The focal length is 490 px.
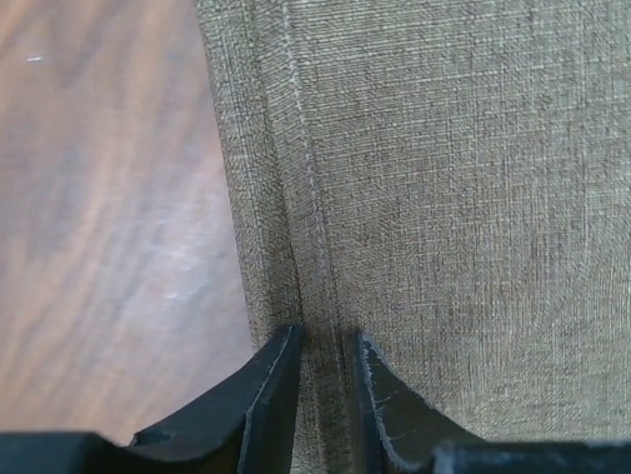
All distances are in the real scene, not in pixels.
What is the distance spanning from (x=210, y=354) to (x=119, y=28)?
0.10 metres

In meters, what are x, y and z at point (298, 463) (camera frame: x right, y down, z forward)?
(-0.006, 0.076, 0.161)

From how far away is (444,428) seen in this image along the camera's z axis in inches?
2.94

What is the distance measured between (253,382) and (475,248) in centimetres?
7.8

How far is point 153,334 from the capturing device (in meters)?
0.15

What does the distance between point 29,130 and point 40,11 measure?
31 mm

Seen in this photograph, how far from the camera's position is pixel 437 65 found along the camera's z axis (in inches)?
5.06

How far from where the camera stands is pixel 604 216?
0.14 metres

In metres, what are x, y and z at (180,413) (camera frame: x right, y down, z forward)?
(-0.023, 0.031, 0.085)

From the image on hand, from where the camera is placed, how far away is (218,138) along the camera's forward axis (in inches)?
5.45

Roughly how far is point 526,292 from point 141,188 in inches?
4.66

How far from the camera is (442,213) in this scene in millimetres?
138

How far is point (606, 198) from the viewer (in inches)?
5.38

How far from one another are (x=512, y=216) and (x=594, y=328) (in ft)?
0.16

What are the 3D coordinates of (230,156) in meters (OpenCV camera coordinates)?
(-0.023, -0.022, 0.135)

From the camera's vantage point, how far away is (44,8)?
13.2cm

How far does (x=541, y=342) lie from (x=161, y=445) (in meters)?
0.13

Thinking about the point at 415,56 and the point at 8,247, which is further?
the point at 8,247

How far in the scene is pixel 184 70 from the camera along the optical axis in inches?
5.29

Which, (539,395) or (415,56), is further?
(539,395)
